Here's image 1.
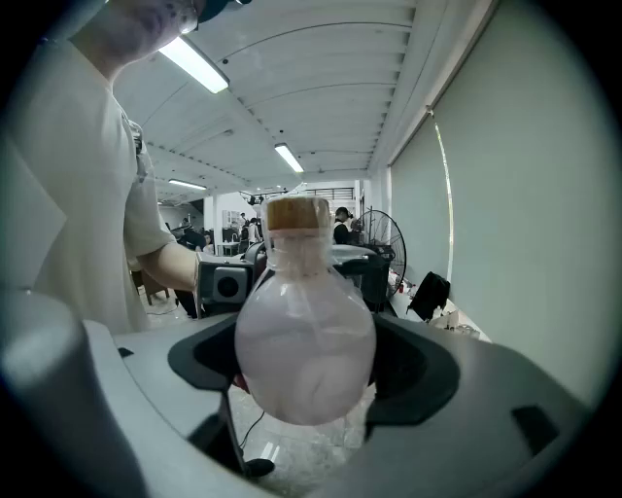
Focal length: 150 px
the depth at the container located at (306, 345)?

0.07 m

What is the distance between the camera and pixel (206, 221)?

4.69 m

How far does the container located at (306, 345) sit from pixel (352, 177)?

4.46 m

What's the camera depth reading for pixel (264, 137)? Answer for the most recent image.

2.16 m

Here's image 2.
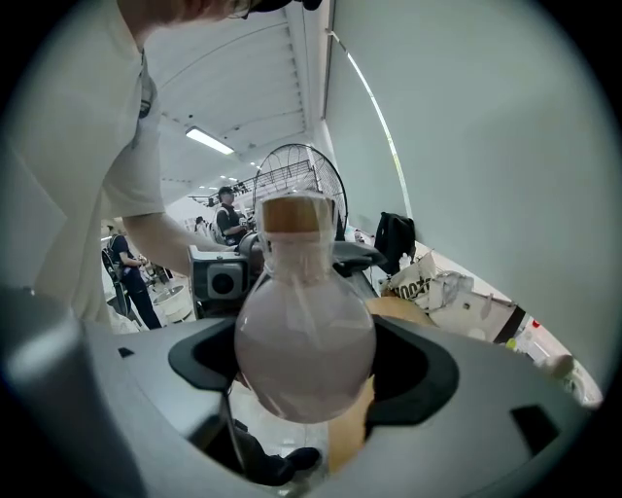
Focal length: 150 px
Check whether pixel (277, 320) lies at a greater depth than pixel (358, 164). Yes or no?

no

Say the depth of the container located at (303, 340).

0.07 m

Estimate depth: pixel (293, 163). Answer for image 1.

2.68 m

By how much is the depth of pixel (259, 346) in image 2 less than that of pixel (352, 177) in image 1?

3.82 m

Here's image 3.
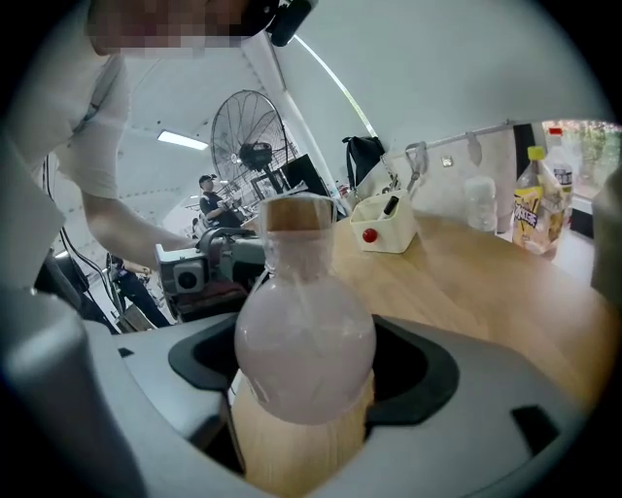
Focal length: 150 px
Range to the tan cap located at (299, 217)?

0.08 m

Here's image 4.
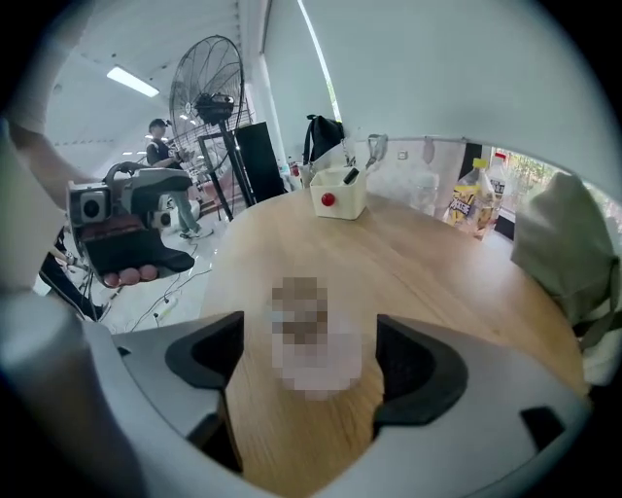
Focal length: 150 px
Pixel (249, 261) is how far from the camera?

0.28 m

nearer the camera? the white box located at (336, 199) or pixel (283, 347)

pixel (283, 347)

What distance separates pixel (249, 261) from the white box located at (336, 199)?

0.23 m

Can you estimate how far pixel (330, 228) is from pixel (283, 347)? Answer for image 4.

0.25 m

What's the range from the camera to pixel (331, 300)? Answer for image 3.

0.08 m

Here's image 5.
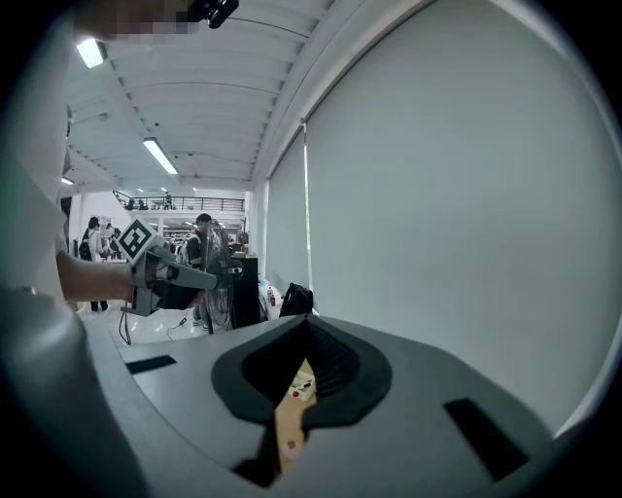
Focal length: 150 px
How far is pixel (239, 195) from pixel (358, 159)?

4.78 m

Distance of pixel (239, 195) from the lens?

4.61 m

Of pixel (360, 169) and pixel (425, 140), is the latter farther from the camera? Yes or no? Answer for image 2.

no

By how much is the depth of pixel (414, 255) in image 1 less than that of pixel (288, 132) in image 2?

1.20 m

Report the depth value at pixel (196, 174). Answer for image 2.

3.17 m

